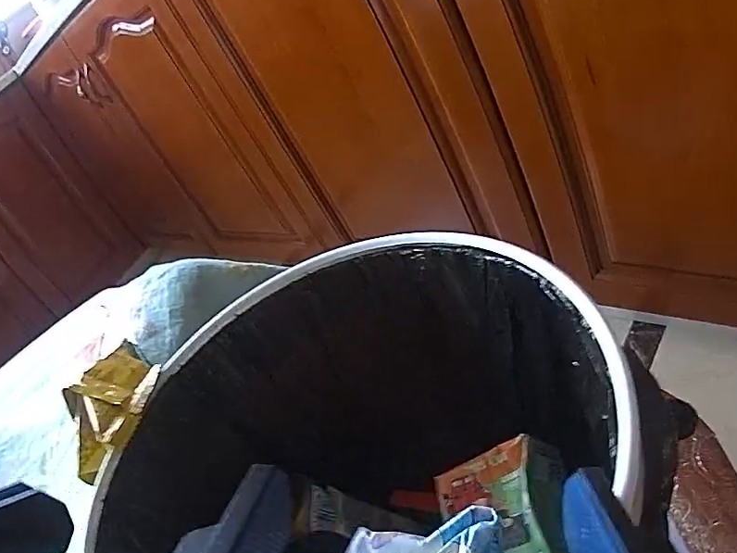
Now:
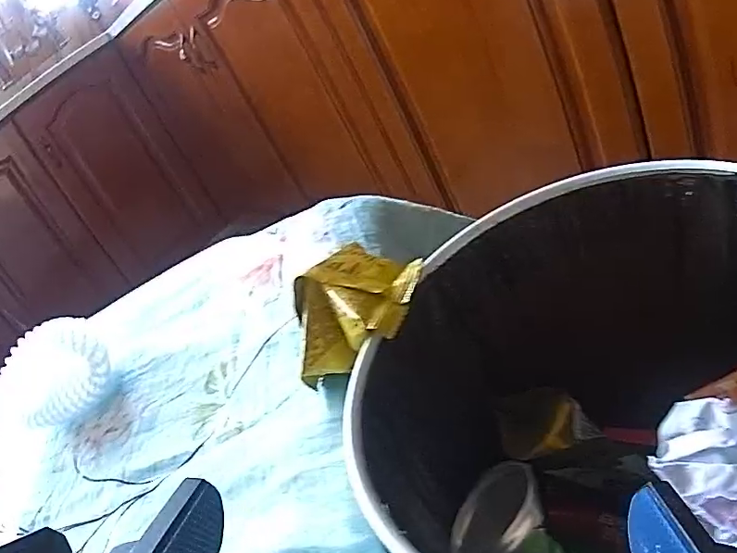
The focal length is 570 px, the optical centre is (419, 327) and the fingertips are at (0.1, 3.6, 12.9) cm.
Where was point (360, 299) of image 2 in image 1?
[104, 410]
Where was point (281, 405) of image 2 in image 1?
[74, 496]
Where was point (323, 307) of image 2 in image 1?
[85, 414]
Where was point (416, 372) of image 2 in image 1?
[168, 472]
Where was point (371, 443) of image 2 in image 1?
[105, 548]
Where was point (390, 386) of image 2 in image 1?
[139, 489]
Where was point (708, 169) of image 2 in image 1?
[441, 241]
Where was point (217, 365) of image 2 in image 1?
[48, 447]
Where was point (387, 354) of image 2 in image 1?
[131, 461]
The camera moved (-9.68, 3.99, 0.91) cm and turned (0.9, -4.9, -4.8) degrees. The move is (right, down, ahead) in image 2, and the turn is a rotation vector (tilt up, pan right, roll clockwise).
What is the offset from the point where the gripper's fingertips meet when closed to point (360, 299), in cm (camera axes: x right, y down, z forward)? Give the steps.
In image 1: (104, 410)
Lens distortion: too large to triangulate
Depth: about 22.4 cm
Right of the camera = (x - centre x) * depth / focal length = (360 - 419) * 22.4 / 570 = -2.3 cm
Down from the camera = (y - centre y) * depth / focal length = (299 - 327) * 22.4 / 570 = -1.1 cm
Offset = (right, down, depth) - fingertips = (-2.3, -1.1, 22.4) - (0.1, 3.6, 12.9) = (-2.4, -4.7, 9.5) cm
Between the fingers? no
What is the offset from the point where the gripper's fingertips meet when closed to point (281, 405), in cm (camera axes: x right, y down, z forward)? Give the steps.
In image 1: (74, 496)
Lens distortion: too large to triangulate
Depth: about 25.0 cm
Right of the camera: about -6.2 cm
Down from the camera: about 3.5 cm
Offset = (right, down, depth) - fingertips = (-6.2, 3.5, 25.0) - (0.1, 3.6, 12.9) = (-6.3, -0.1, 12.1) cm
Between the fingers? no
